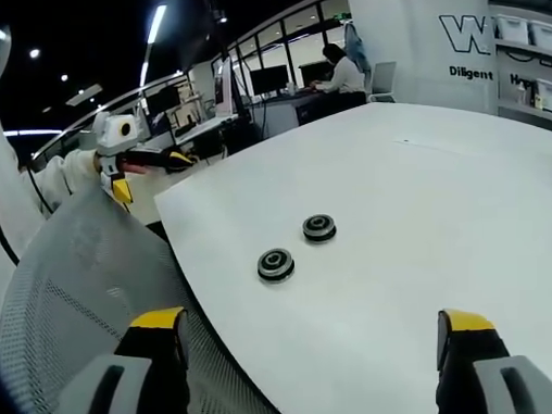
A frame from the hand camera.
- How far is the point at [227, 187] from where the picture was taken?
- Somewhere near 21.2 inches.
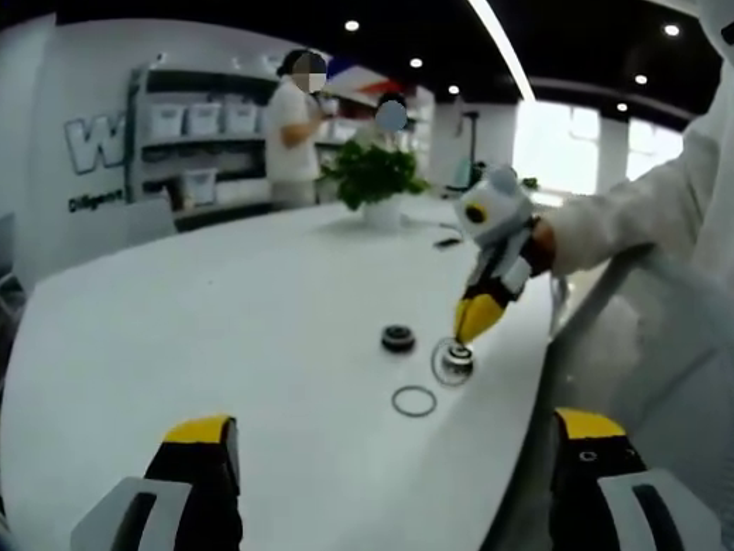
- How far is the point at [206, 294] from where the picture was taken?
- Somewhere near 19.8 inches.
